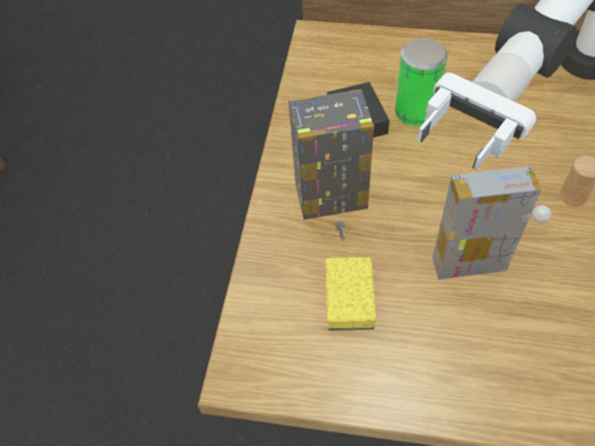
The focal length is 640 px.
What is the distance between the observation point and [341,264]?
31.84 inches

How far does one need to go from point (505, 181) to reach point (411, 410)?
0.918 ft

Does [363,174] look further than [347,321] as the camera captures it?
Yes

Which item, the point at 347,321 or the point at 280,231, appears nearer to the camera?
the point at 347,321

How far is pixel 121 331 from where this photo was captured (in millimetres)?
1701

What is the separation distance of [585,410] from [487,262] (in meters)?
0.203

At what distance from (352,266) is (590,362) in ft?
1.004

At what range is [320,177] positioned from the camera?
2.672 feet

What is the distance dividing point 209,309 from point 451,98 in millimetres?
1127

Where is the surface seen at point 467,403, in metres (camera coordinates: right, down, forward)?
(0.195, 0.208, 0.726)

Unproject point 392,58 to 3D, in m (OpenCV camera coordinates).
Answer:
(0.161, -0.279, 1.070)

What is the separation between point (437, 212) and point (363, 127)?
0.199 m

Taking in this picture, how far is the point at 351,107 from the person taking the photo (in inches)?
30.46

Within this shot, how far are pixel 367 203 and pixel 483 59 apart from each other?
1.226 ft

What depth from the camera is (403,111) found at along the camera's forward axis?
3.152 feet

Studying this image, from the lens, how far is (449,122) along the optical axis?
0.979 meters

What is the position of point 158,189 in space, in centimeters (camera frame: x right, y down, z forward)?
(-42.8, -10.5, 197.4)

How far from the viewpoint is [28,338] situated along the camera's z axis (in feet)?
5.588

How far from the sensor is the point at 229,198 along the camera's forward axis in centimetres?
194.0

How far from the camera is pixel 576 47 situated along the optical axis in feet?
3.320
